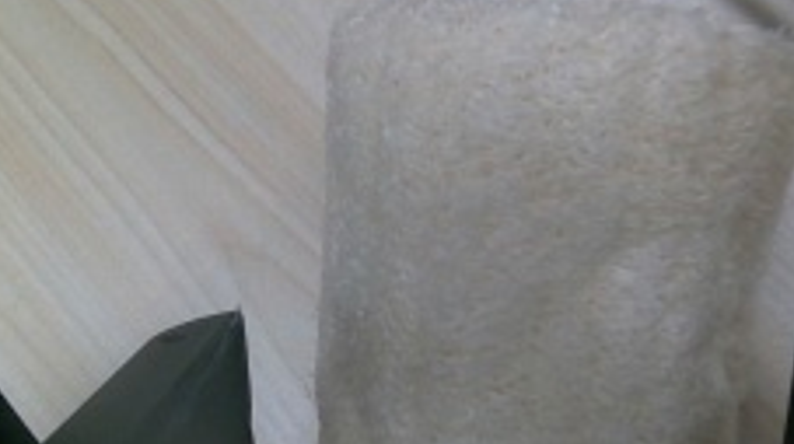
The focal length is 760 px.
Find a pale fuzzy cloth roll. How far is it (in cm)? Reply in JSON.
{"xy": [568, 134], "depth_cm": 8.3}
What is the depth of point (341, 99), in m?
0.098
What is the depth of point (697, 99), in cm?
8.2
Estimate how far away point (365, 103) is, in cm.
9.4
